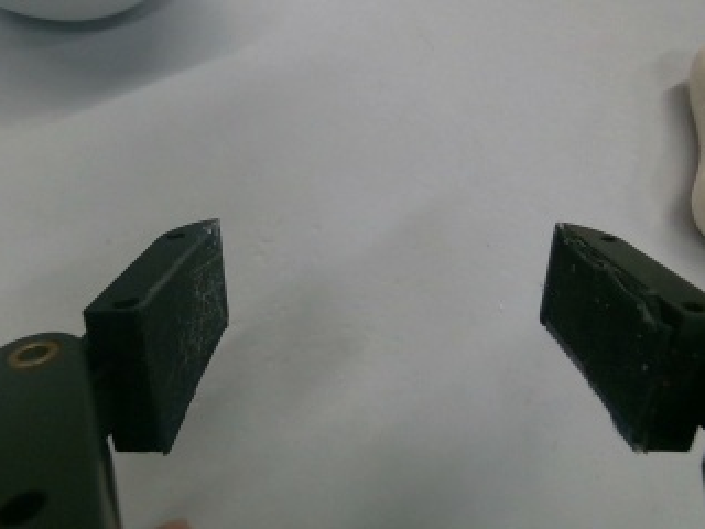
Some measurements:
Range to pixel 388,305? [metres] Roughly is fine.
0.14 metres
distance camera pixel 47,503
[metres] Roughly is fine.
0.05 metres
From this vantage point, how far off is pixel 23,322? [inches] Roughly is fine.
5 inches
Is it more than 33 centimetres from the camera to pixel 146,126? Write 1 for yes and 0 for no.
0
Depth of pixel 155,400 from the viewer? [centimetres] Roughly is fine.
7 centimetres
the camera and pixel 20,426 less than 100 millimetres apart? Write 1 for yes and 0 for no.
1
